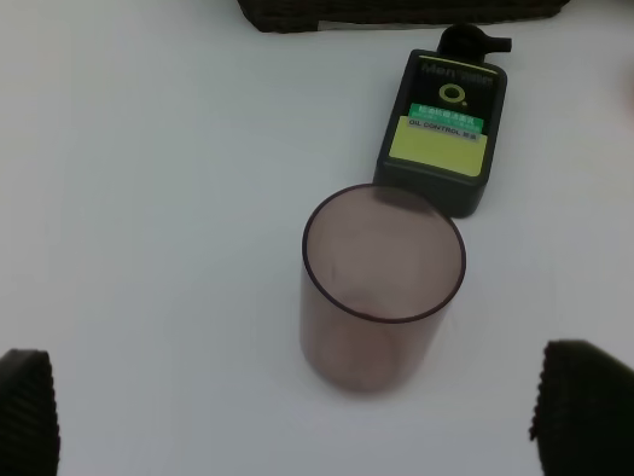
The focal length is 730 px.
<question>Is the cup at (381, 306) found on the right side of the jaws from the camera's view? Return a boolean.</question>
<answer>true</answer>
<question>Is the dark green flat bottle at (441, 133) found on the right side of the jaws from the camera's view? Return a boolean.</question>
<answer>true</answer>
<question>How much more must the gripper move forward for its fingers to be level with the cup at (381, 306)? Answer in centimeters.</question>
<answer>23.4 cm</answer>
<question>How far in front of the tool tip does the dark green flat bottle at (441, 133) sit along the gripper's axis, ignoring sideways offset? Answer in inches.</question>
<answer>12.2 in</answer>
